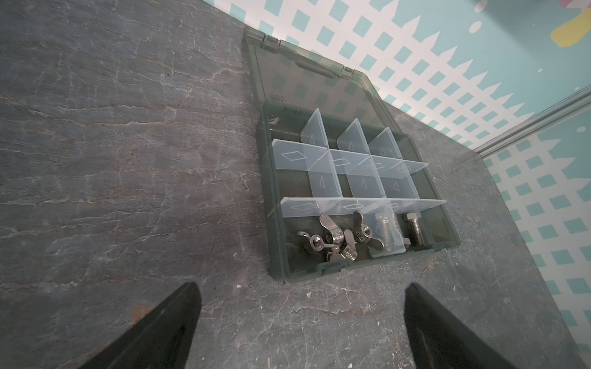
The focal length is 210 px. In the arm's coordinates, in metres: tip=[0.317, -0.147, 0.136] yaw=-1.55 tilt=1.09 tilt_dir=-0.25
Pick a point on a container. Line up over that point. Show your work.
Container: pixel (341, 163)
Going straight down, the gripper lands at: (234, 308)
Offset right in the picture ≈ 0.121 m
Offset up in the picture ≈ 0.169 m
Picture right, in the arm's axes = (cos(yaw), sin(yaw)) = (cos(-1.55), sin(-1.55)) = (0.021, -1.000)
Picture up, in the arm's axes = (-sin(yaw), cos(yaw)) = (1.000, 0.021)
Move = offset right · picture right + offset up · picture up = 0.121 · (0.021, -1.000) + 0.169 · (1.000, 0.021) = (0.172, -0.117) m
Target = tip + move = (0.317, -0.147) + (0.172, -0.117) = (0.489, -0.264) m
Length of the move = √(0.172² + (-0.117)²) = 0.208 m
Lined up already (within 0.02 m)? 0.208 ≥ 0.02, so no
